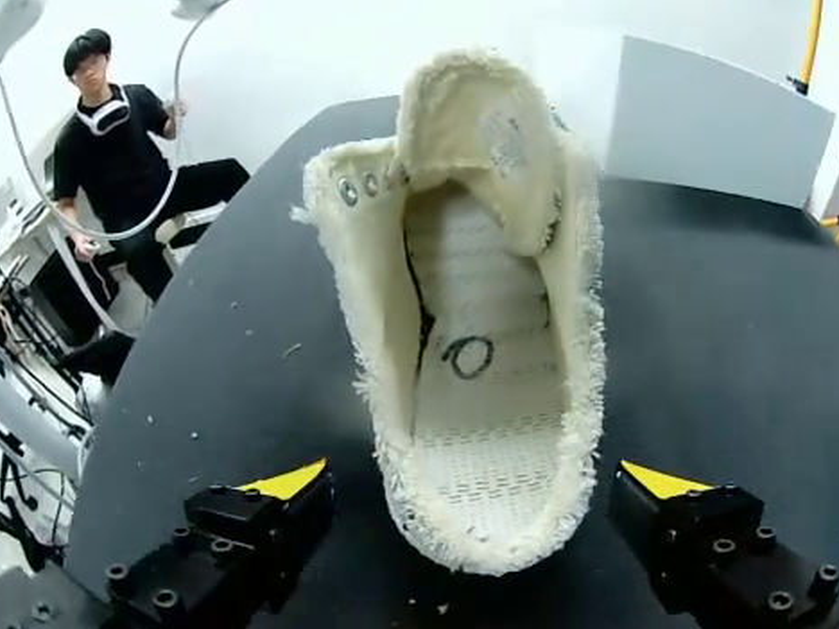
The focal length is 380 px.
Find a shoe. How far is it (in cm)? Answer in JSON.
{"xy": [475, 325], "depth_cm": 18.4}
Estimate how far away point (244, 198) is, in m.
0.323
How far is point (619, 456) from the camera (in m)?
0.149
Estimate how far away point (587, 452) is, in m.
0.104
